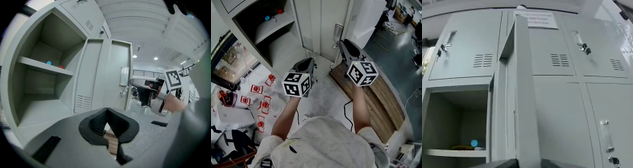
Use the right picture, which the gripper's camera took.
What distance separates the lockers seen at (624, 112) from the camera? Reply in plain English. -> 380 mm.
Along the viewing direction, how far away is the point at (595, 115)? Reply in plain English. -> I'd say 365 mm.
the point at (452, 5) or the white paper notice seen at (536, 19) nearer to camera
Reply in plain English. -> The white paper notice seen at (536, 19).
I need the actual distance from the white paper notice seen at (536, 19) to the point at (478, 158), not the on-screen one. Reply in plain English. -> About 834 mm apart.
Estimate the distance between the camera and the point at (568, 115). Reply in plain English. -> Looks like 358 mm.
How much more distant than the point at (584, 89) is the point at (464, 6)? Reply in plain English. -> About 896 mm.
